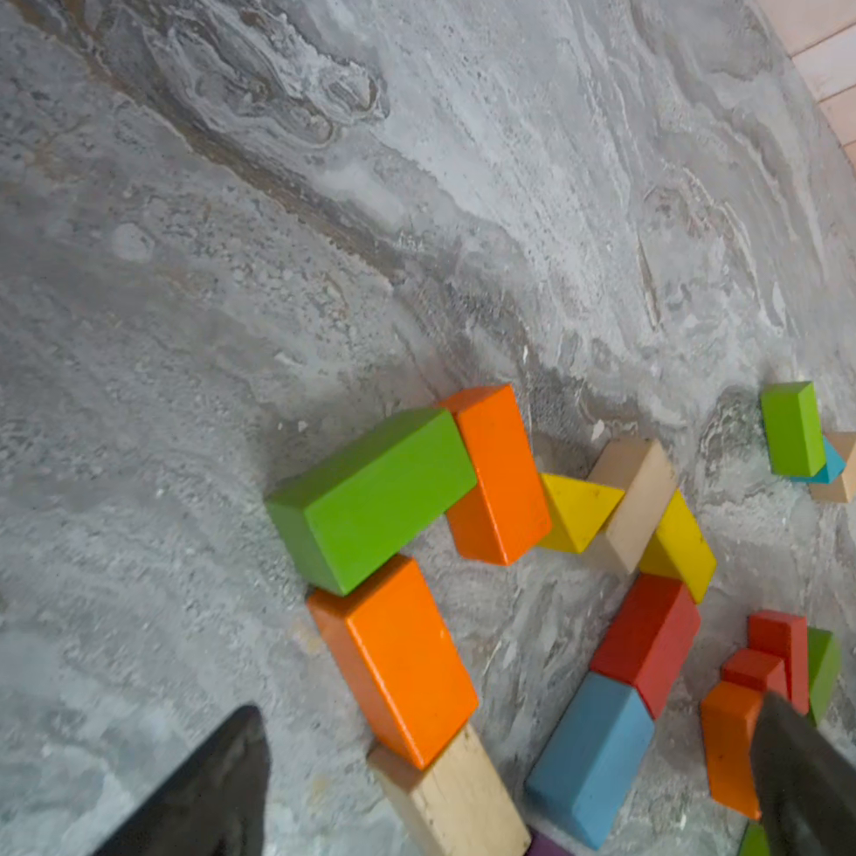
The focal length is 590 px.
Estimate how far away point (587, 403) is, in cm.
29.6
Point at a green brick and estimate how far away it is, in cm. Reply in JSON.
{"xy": [819, 641], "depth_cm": 43.1}
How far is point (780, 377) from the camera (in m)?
0.457
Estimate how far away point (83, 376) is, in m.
0.156
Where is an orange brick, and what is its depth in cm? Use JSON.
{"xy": [383, 630], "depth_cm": 18.0}
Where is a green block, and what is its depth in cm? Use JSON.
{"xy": [354, 510], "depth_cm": 17.5}
